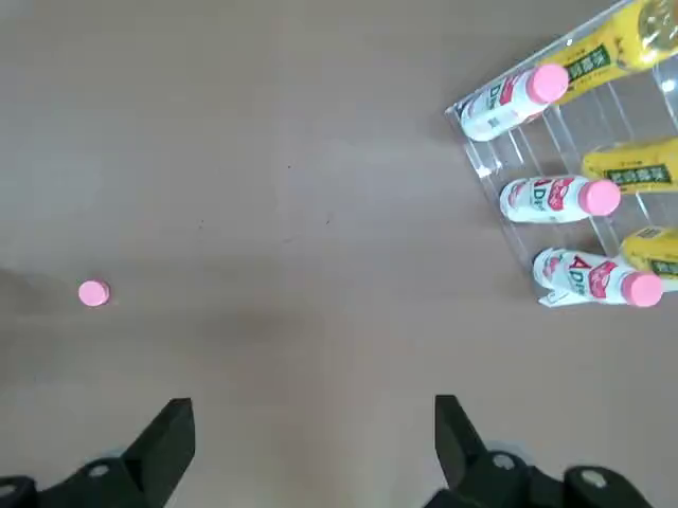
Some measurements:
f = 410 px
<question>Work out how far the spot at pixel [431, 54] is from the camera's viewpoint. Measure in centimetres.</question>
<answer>61.7 cm</answer>
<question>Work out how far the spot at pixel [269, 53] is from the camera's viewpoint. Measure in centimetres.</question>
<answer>60.3 cm</answer>
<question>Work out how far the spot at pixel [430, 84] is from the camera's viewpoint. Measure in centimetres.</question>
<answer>62.2 cm</answer>
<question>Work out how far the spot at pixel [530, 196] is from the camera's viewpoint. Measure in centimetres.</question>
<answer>55.3 cm</answer>
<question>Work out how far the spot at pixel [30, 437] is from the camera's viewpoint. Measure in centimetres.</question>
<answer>64.7 cm</answer>
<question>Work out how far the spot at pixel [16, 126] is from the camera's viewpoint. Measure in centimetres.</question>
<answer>59.2 cm</answer>
